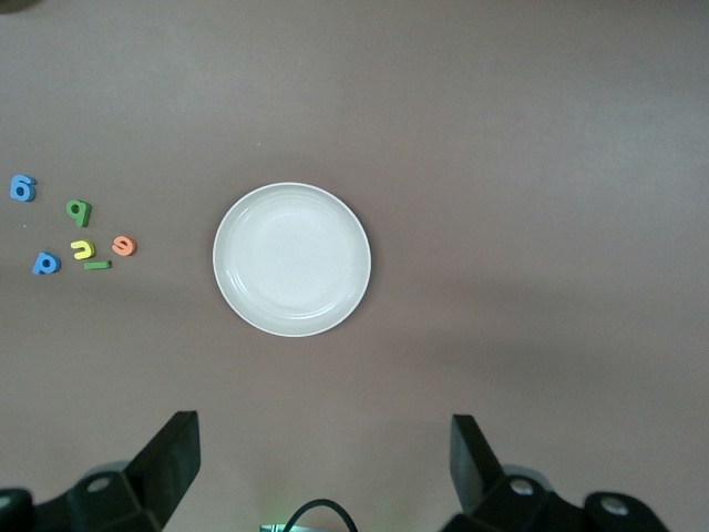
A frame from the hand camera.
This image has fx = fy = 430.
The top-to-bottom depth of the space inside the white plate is 1.7 centimetres.
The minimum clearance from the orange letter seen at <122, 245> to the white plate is 10.8 centimetres.
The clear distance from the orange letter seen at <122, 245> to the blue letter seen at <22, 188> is 10.9 centimetres.
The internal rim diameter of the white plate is 18.8 centimetres.
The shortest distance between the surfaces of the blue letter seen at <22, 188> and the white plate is 23.8 centimetres.
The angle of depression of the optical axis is 77 degrees.
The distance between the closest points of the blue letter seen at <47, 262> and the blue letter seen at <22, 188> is 6.6 centimetres.
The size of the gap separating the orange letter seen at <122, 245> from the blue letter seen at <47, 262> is 7.4 centimetres.
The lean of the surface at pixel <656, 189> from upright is 90 degrees.
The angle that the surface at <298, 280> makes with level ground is 1 degree.
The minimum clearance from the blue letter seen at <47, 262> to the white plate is 21.1 centimetres.
